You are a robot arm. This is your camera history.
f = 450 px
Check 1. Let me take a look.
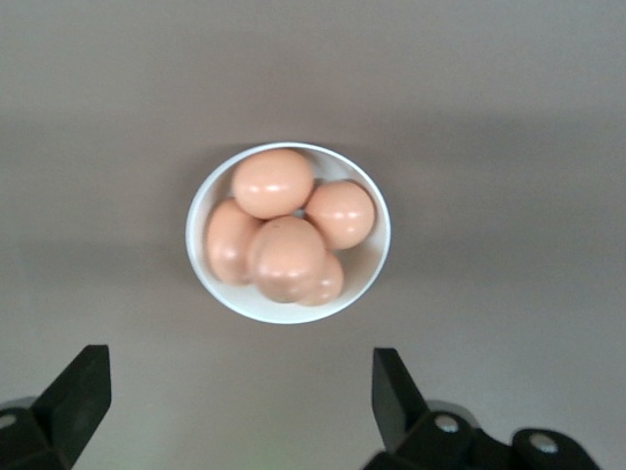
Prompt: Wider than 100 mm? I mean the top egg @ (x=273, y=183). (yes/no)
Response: no

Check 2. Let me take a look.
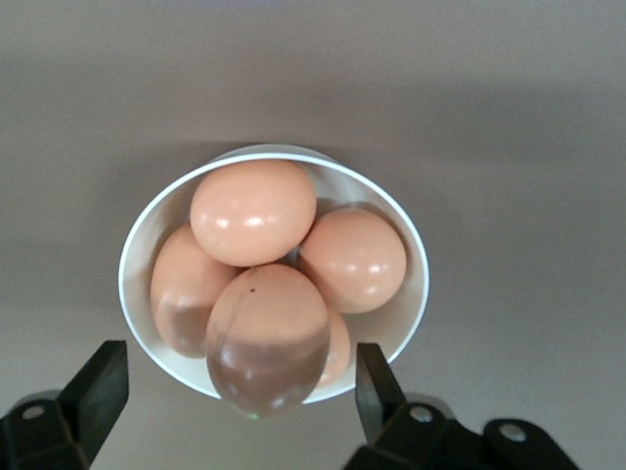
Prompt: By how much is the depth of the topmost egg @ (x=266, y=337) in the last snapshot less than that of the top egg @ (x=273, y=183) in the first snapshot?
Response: 101 mm

